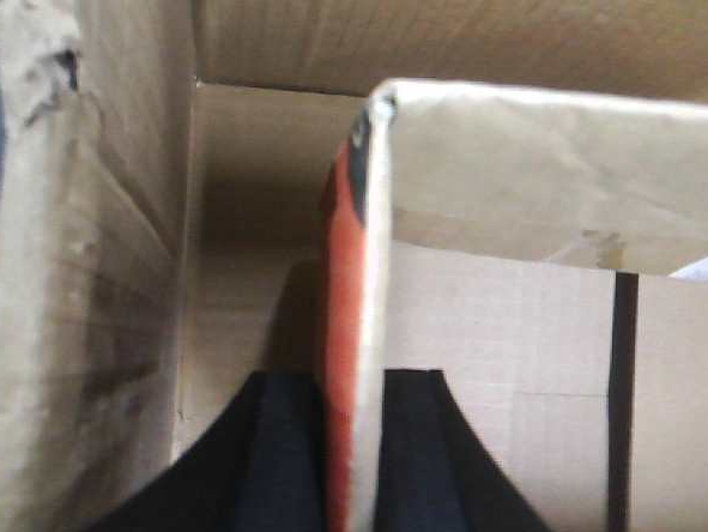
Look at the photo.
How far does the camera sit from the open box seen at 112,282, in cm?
9.5 centimetres
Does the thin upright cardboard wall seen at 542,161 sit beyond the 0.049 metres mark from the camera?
Yes
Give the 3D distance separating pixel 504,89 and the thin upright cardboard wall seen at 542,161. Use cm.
2.5 centimetres
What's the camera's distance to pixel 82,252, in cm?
7.7 centimetres
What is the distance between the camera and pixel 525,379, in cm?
28.8 centimetres
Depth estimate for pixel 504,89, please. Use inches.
3.3 inches
